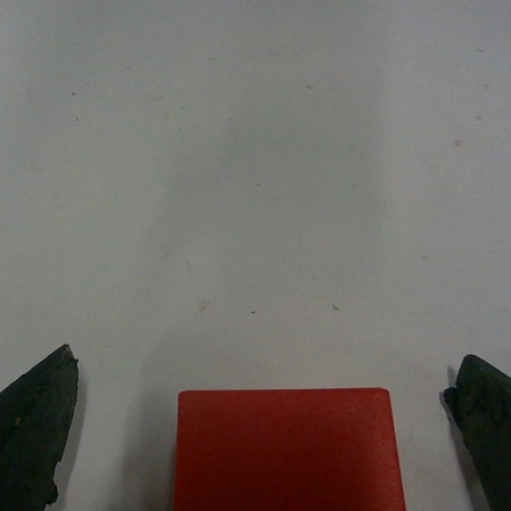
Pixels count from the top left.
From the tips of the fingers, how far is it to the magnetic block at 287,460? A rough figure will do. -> The gap is 3 cm.
